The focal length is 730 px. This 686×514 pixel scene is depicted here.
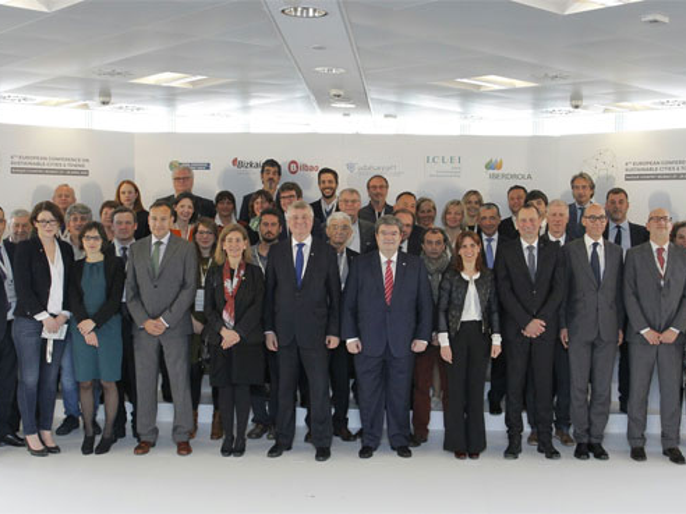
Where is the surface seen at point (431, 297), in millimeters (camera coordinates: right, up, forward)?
(632, -289, 5245)

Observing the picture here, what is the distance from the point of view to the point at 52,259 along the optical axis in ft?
17.0

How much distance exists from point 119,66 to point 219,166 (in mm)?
1544

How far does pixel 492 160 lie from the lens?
7634 millimetres

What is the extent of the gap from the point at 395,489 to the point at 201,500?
1221 millimetres

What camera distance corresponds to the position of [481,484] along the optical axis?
482cm

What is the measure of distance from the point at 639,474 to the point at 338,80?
170 inches

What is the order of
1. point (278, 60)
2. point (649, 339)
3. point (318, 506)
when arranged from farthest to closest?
point (278, 60), point (649, 339), point (318, 506)

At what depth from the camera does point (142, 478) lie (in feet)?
15.8

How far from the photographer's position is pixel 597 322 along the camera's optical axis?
5271 mm

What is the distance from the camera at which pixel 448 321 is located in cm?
522

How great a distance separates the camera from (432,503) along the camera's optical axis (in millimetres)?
4489

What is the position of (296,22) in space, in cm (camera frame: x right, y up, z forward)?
(-31, 157, 492)

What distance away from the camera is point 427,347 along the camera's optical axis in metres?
5.42

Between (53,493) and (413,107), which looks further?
(413,107)

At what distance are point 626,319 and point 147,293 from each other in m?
3.51

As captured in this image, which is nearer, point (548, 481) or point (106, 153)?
point (548, 481)

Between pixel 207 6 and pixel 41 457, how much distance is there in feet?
11.0

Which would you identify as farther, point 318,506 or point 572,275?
point 572,275

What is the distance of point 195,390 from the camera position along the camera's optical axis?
5.76 meters

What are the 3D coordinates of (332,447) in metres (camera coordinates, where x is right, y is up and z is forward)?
(-0.08, -1.44, 5.52)

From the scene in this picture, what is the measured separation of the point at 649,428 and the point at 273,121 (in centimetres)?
682

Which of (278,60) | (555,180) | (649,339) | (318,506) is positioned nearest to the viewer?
(318,506)
